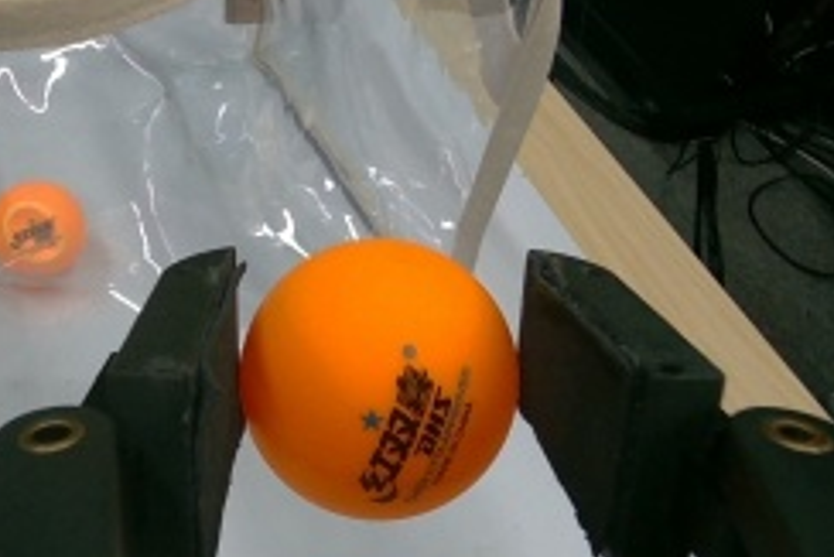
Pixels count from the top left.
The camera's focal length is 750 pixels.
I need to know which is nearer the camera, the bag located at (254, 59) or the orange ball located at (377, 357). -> the orange ball
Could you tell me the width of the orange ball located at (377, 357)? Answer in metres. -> 0.031 m
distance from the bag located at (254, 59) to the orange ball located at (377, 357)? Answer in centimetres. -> 38.5 cm
